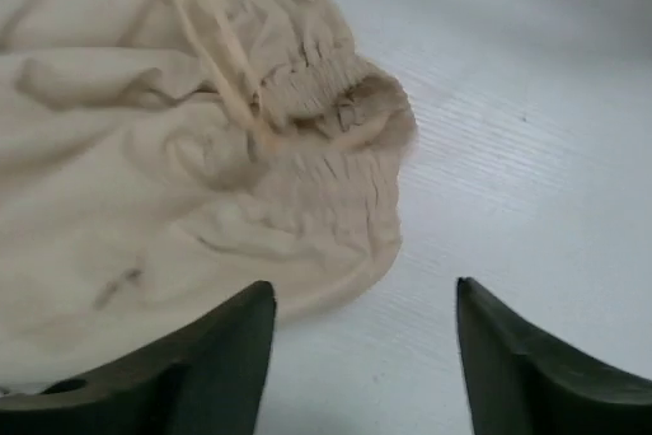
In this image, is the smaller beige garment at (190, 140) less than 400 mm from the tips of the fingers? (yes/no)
yes
